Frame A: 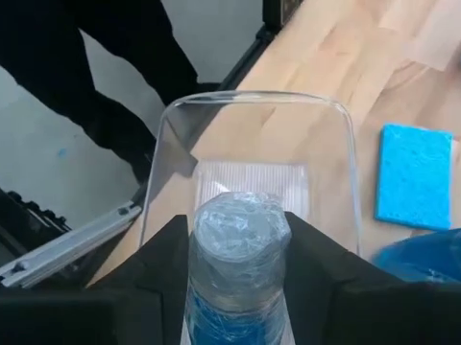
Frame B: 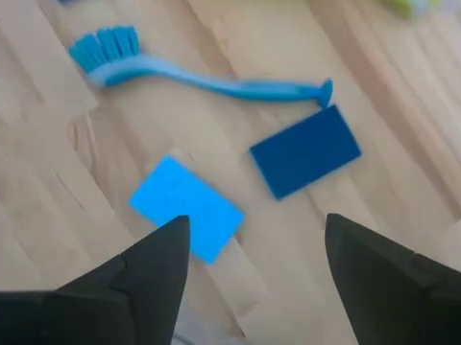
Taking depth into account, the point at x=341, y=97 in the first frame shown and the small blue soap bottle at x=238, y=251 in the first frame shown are 34.2 cm apart.
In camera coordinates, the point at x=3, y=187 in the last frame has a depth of 31.9 cm.
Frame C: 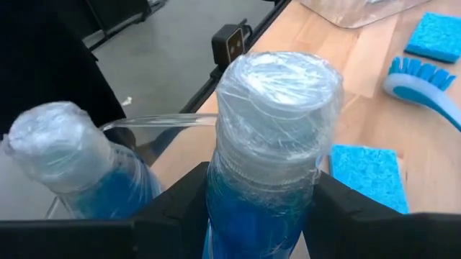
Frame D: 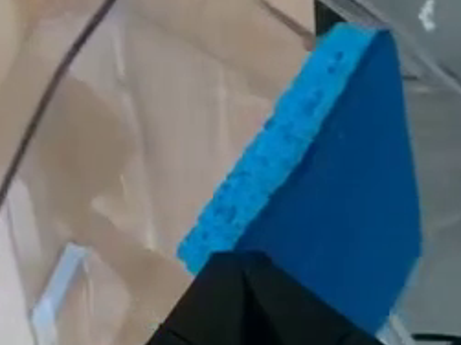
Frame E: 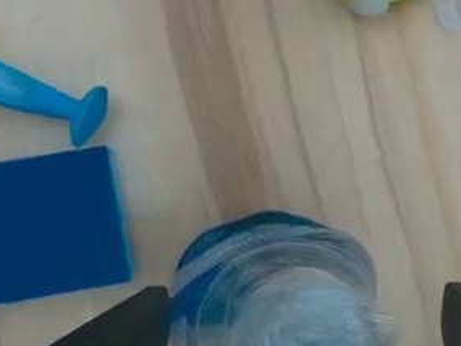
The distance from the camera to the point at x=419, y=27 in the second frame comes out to 35.0 cm.
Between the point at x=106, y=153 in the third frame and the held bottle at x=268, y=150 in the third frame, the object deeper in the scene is the point at x=106, y=153 in the third frame.
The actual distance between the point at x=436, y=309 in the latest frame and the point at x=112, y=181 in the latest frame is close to 17.2 cm.
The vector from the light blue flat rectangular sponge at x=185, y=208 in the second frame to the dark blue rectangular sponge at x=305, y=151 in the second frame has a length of 13.6 cm.
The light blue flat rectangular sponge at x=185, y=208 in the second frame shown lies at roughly 31.4 cm from the camera.
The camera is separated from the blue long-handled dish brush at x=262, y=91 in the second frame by 31.3 cm.
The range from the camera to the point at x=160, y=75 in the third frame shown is 170.5 cm.
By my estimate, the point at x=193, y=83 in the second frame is 33.2 cm from the camera.
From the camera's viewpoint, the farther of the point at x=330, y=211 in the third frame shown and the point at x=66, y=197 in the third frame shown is the point at x=66, y=197 in the third frame shown.
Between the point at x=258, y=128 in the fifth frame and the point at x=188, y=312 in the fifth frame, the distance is 13.2 cm.
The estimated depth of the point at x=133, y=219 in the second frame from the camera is 32.5 cm.
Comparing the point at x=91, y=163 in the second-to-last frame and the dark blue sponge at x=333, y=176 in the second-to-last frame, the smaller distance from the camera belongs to the dark blue sponge at x=333, y=176 in the second-to-last frame.
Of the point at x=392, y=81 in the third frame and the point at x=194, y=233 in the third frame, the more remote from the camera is the point at x=392, y=81 in the third frame.
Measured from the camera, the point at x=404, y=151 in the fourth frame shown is 14.9 cm away.
